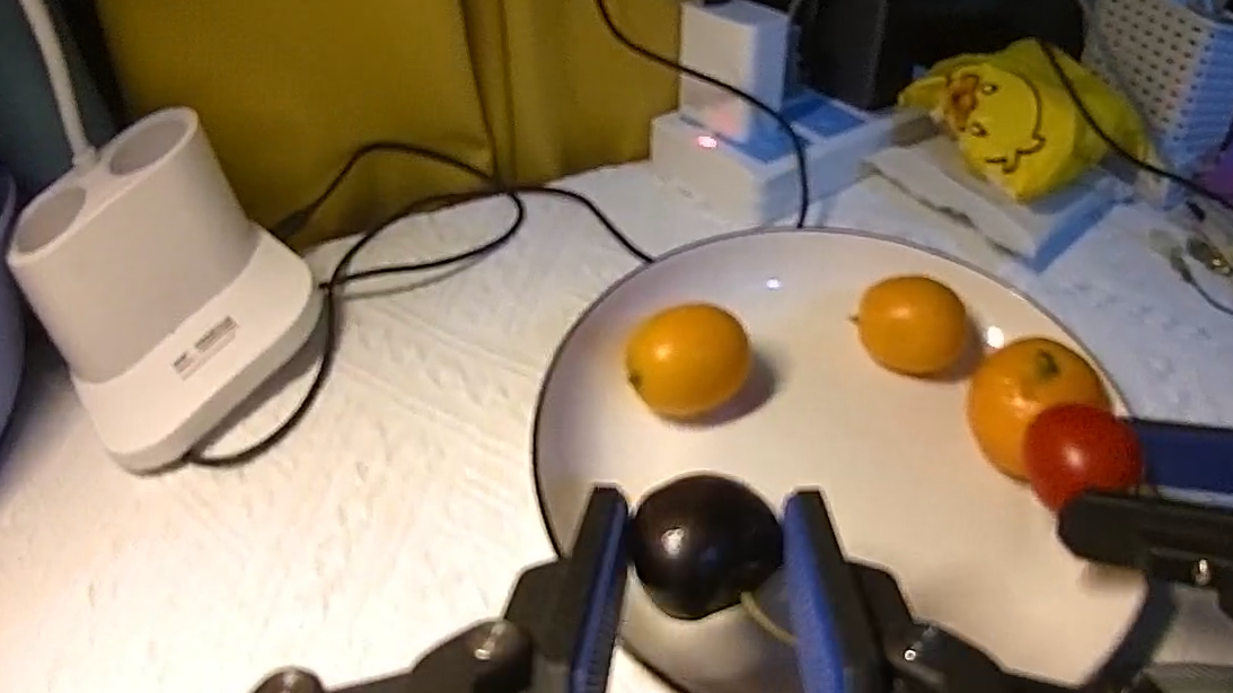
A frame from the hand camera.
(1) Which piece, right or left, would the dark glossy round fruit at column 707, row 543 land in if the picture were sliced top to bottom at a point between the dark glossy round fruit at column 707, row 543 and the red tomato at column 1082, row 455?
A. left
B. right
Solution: A
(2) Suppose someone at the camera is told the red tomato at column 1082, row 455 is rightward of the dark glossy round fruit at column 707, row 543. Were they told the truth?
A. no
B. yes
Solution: B
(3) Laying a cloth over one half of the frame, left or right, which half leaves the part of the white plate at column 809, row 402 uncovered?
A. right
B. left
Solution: B
